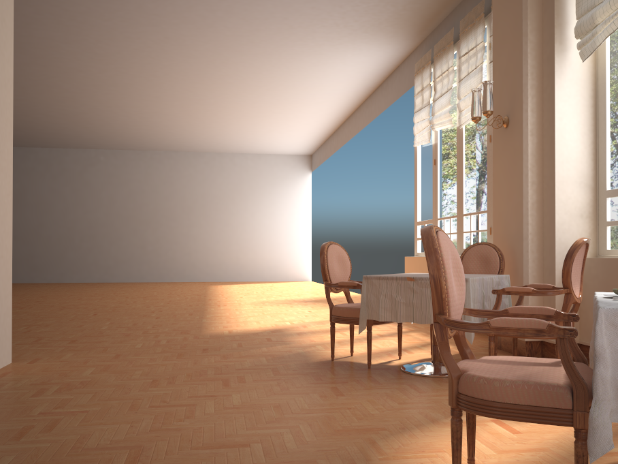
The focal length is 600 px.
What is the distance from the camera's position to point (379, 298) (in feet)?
13.5

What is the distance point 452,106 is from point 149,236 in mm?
12748

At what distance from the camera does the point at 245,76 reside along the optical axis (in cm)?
1085

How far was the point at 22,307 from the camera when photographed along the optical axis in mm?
9428

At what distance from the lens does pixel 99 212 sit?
18.2 m

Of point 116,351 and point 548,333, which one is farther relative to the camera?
point 116,351

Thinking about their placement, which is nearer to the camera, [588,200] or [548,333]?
[548,333]

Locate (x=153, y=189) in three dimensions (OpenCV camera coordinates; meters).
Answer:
(-4.74, -1.28, 18.45)

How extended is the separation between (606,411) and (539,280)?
11.2 feet

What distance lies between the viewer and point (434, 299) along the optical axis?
2.02 meters

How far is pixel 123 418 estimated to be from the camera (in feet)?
9.84

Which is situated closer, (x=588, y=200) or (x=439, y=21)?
(x=588, y=200)

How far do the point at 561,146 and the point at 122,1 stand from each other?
18.6ft

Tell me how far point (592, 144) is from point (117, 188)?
1574cm

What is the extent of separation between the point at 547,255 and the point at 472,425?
9.39 ft

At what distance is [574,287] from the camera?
3741 mm

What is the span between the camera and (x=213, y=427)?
9.33ft

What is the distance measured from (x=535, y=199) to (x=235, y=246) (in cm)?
1453

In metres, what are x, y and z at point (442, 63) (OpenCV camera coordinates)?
(1.73, -2.18, 7.91)

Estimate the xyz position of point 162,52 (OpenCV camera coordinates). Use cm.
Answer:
(-230, -282, 956)

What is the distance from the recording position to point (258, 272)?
1885 centimetres

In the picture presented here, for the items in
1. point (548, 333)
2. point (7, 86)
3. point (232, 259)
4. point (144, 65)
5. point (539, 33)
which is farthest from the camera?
point (232, 259)

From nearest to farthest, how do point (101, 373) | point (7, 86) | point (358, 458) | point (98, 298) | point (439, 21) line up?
point (358, 458), point (101, 373), point (7, 86), point (439, 21), point (98, 298)
